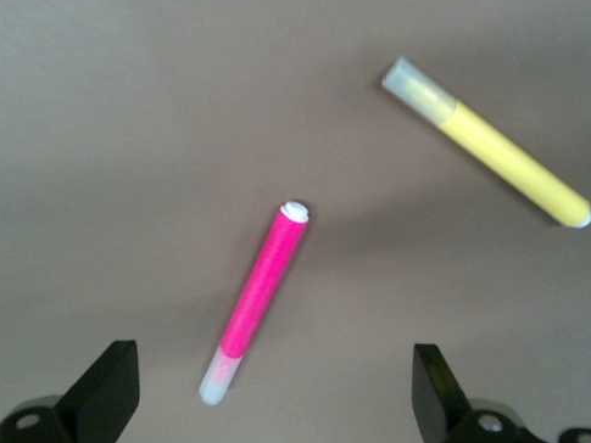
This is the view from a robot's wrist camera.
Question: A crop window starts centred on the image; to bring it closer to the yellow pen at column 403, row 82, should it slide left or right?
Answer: right

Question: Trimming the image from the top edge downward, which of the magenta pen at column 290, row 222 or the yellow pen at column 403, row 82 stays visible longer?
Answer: the magenta pen

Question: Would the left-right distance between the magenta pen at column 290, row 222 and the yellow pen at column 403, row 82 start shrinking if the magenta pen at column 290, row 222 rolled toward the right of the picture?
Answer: yes

